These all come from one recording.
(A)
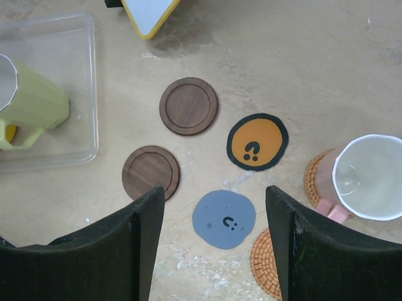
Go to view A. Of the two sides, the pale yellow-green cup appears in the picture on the left.
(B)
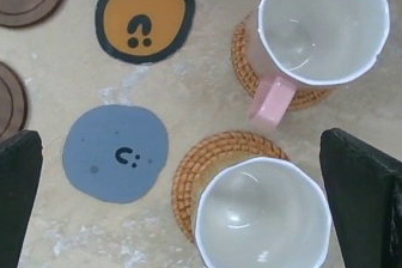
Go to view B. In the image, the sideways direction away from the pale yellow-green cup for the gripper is left.
